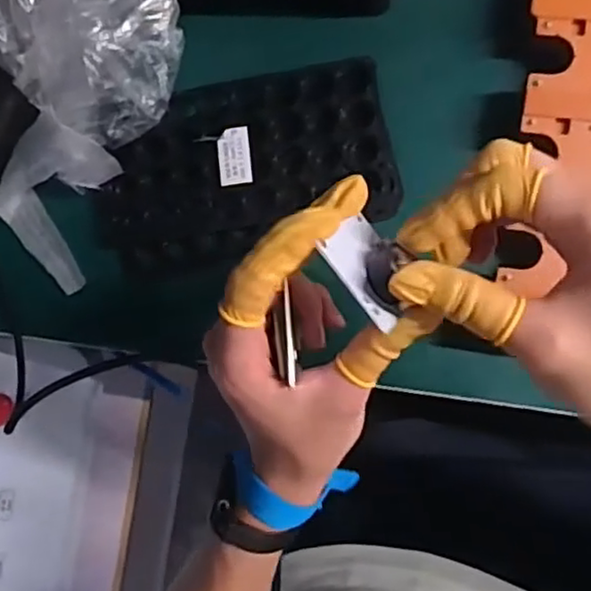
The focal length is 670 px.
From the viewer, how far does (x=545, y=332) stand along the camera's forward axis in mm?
254

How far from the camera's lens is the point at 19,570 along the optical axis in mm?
575

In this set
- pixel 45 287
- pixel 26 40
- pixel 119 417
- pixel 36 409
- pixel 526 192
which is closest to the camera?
pixel 526 192

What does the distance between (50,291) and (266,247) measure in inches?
10.59

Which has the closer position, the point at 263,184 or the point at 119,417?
the point at 263,184

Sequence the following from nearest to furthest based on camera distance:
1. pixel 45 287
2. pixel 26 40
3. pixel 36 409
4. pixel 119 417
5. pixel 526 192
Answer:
pixel 526 192 → pixel 26 40 → pixel 45 287 → pixel 36 409 → pixel 119 417

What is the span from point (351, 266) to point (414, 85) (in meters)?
0.251

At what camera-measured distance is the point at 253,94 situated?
461 millimetres

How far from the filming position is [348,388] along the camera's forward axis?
29.5 cm

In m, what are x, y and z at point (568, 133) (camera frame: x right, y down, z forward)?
(0.163, -0.098, 0.432)

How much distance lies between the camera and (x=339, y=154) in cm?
45.8

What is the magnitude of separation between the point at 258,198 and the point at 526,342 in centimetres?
24.5

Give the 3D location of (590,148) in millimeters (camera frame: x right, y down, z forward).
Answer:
(176, -89, 431)

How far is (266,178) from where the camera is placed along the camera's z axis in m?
0.459

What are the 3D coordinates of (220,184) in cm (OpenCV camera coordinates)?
(-5.4, -7.6, 46.0)

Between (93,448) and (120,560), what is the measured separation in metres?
0.144

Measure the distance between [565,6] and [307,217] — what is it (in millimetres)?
265

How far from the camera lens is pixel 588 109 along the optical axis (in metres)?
0.432

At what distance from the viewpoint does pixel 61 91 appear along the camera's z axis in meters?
0.447

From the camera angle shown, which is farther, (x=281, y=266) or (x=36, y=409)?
(x=36, y=409)

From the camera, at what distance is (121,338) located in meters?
0.472

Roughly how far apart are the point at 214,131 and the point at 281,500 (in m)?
0.256
